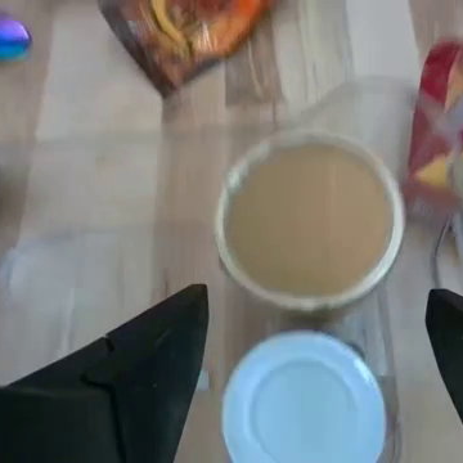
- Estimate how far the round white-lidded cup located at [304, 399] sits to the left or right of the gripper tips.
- Should be 0.004 m left.
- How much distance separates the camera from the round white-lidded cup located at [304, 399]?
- Somewhere near 0.116 m.
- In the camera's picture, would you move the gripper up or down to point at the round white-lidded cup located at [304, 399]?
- The answer is down.
